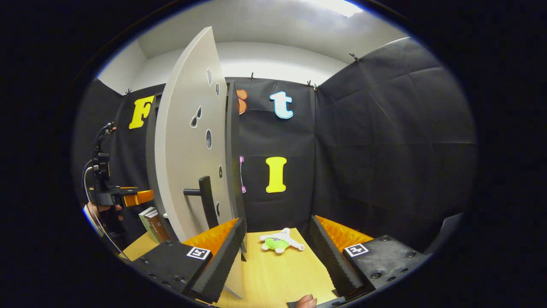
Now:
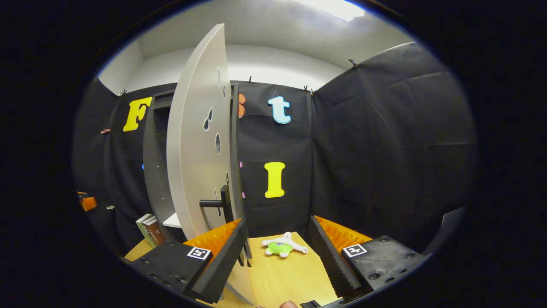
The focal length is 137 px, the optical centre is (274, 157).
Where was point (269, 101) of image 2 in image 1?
[271, 96]
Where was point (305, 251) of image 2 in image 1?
[301, 248]
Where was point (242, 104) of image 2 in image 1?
[243, 100]
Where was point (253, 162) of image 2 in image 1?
[254, 157]
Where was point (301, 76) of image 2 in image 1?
[304, 71]
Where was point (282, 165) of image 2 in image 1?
[283, 160]
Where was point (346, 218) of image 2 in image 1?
[346, 216]
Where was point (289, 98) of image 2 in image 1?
[292, 93]
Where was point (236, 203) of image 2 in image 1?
[231, 197]
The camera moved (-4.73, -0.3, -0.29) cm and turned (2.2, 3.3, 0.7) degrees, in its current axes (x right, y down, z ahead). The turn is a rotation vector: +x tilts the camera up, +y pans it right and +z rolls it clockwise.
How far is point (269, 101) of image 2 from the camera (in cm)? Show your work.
In image 1: (271, 96)
Lens distortion: too large to triangulate
Depth by eye ~ 100.8 cm
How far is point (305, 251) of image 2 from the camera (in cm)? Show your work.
In image 1: (301, 248)
Lens distortion: too large to triangulate
Depth by eye ~ 59.2 cm
